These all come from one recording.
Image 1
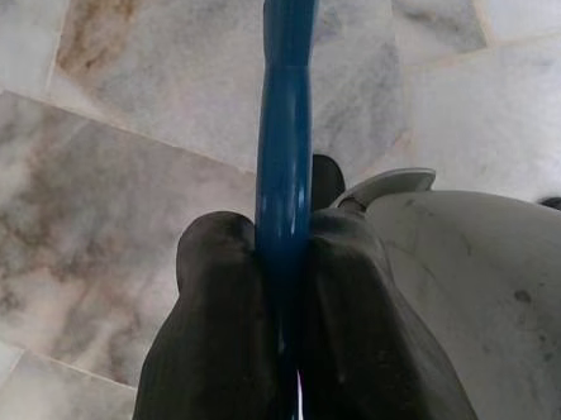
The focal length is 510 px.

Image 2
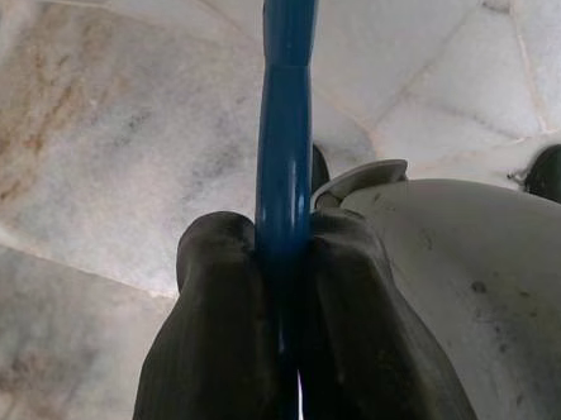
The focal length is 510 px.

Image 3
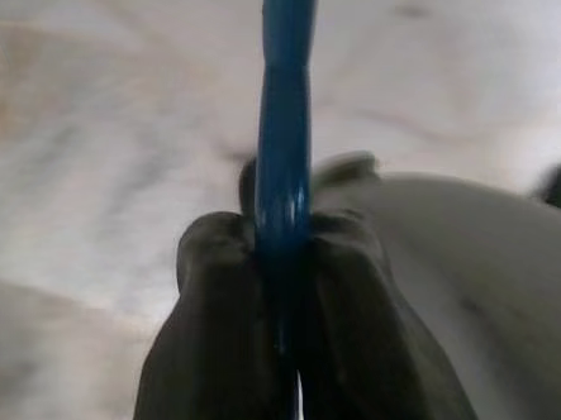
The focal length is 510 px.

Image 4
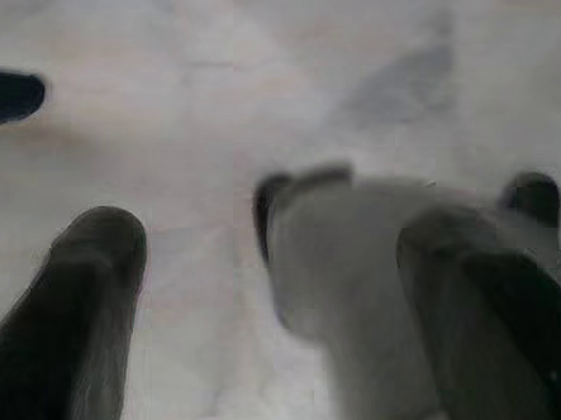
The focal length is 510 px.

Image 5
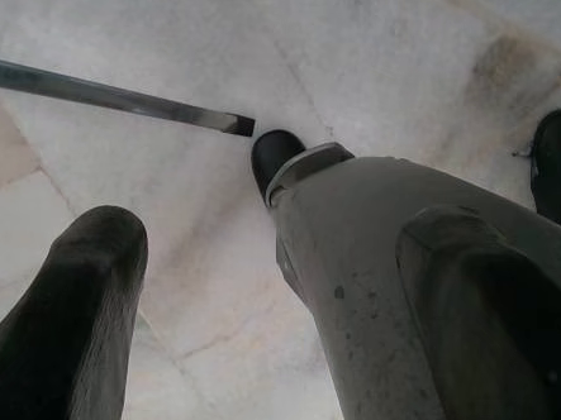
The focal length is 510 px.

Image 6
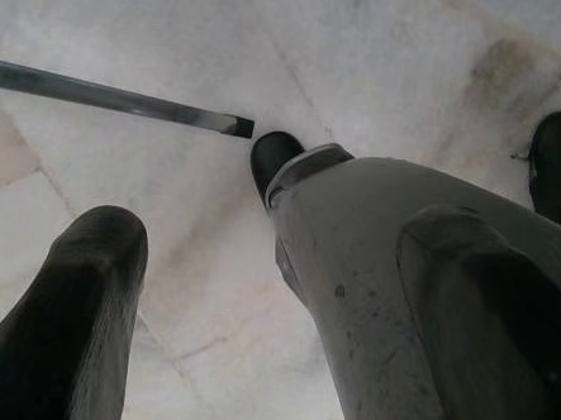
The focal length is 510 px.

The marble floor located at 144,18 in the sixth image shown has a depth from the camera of 55.9 centimetres.
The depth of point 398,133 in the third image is 59.9 centimetres.
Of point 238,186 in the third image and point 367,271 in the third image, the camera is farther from point 238,186 in the third image.
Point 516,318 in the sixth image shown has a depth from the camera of 6.8 centimetres.
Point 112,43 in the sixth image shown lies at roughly 55.8 centimetres from the camera.
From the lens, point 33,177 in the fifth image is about 57.8 centimetres away.
